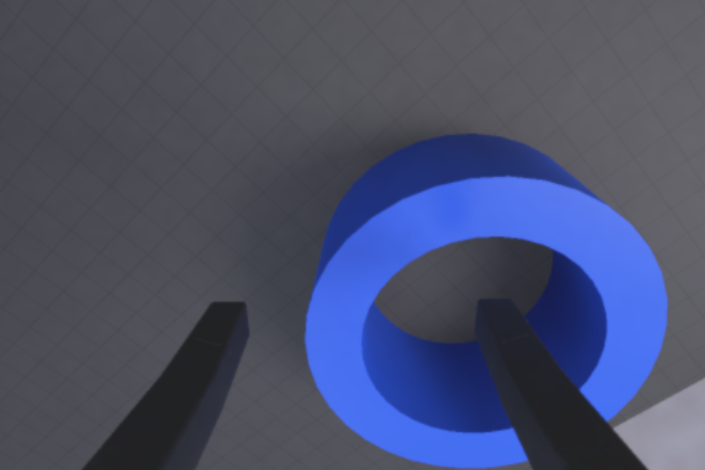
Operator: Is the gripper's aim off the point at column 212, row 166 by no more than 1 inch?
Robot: No
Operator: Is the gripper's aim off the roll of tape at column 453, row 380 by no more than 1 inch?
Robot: No
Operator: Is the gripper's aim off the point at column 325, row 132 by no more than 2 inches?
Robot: Yes
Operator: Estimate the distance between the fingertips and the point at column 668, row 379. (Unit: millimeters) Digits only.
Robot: 181
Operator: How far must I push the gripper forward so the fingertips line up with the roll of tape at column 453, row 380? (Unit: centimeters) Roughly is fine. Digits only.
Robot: 6
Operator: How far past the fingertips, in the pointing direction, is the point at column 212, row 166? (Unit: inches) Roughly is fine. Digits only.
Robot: 3
